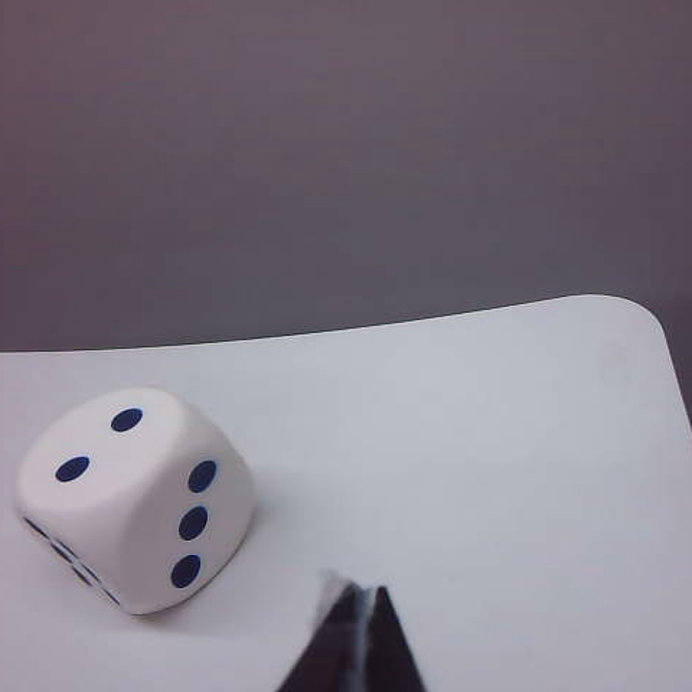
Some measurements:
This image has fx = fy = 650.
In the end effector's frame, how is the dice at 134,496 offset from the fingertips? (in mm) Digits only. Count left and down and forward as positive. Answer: 123, 126, 146
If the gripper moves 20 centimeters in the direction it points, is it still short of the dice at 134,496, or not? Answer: no
